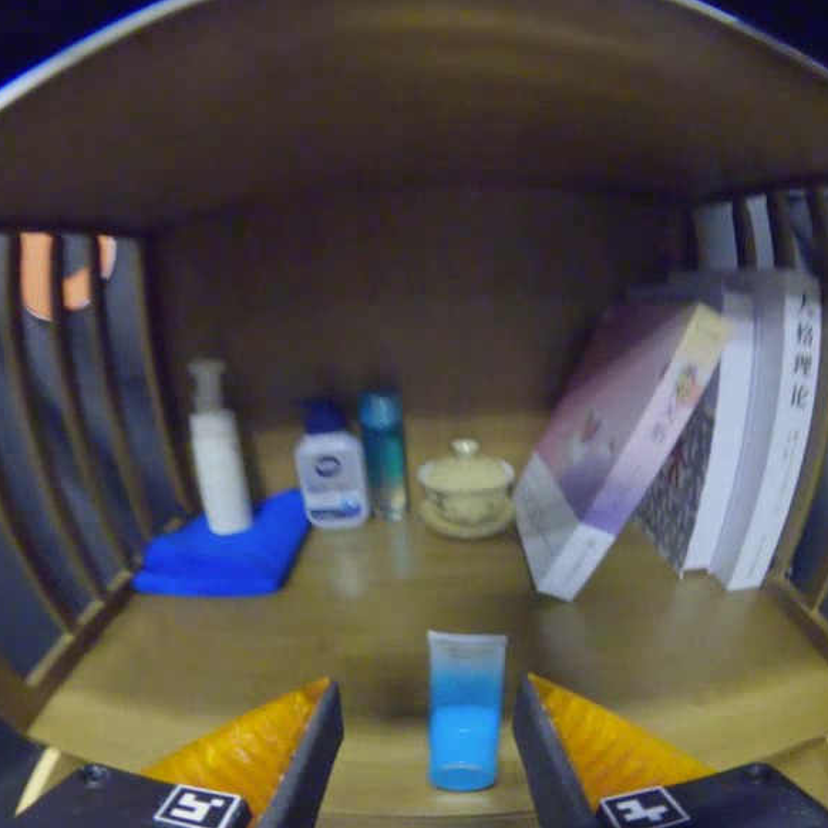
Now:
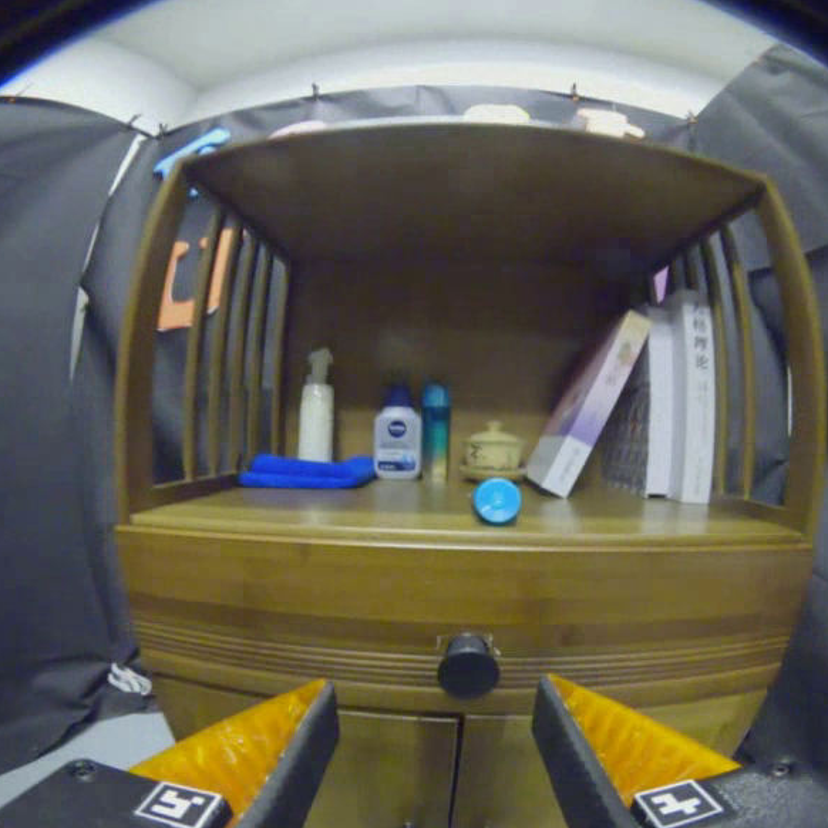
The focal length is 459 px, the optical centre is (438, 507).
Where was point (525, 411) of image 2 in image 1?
[510, 411]
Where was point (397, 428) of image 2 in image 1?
[328, 466]
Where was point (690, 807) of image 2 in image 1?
on the gripper
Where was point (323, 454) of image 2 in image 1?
[238, 516]
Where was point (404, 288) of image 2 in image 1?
[316, 240]
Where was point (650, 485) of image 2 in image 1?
[690, 558]
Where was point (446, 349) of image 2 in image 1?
[387, 329]
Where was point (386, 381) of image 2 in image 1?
[305, 395]
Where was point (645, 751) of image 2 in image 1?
on the gripper
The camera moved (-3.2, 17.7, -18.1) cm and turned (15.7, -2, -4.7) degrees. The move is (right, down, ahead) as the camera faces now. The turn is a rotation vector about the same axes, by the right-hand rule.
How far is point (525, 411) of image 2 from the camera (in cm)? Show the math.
Same point in image 1: (510, 411)
Lens distortion: too large to triangulate
Estimated depth ≈ 61.7 cm
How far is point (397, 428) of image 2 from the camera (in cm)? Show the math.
Same point in image 1: (328, 466)
Lens distortion: too large to triangulate
Estimated depth ≈ 58.3 cm
